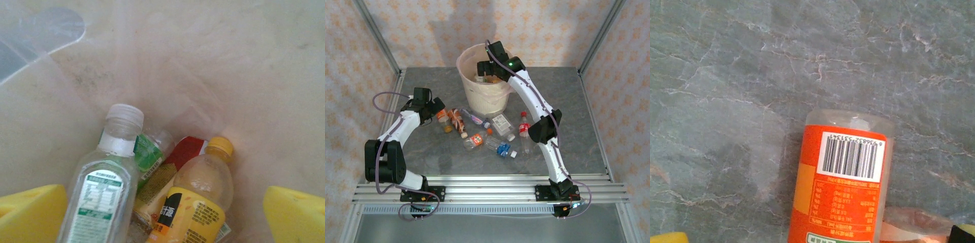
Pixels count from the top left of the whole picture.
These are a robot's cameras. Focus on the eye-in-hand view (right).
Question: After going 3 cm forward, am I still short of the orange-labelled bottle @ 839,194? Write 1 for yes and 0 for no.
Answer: 1

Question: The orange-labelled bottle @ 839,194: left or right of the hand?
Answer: Right

